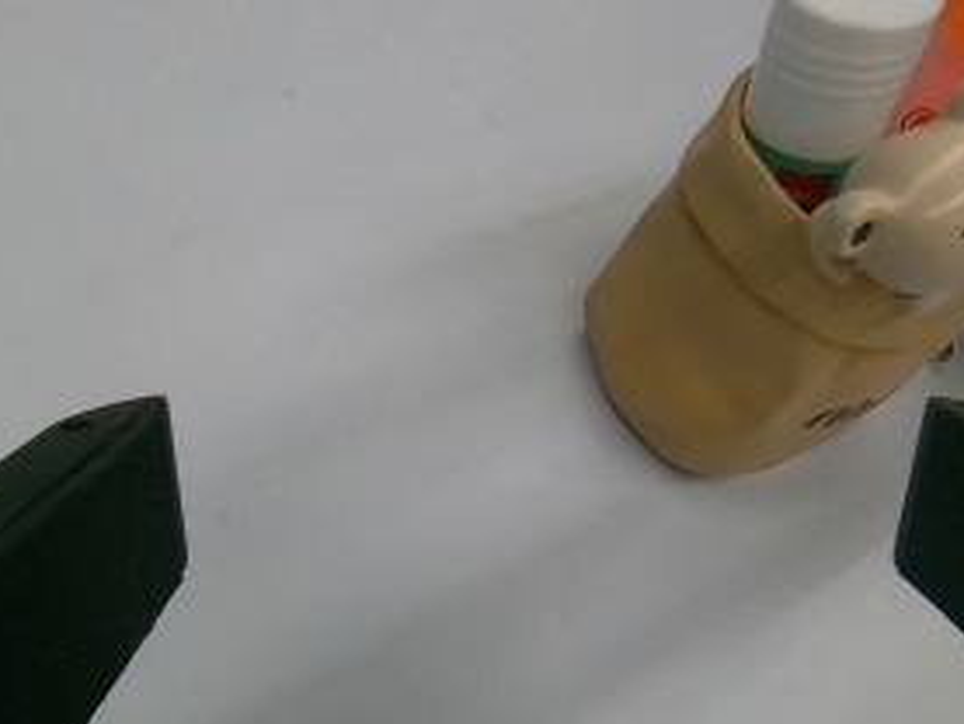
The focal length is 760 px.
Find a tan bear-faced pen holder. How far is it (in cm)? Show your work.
Position in the image: (749, 353)
Endpoints: (696, 141), (920, 365)
Apparent size = √((920 − 696)² + (365 − 141)²) = 317 px
Real size ≈ 6.7 cm
Distance from the camera = focal length × real size ÷ apparent size = 760 × 6.7 ÷ 317 = 16.1 cm
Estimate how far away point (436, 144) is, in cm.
23.5
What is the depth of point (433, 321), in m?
0.20
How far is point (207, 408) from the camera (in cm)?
18.0
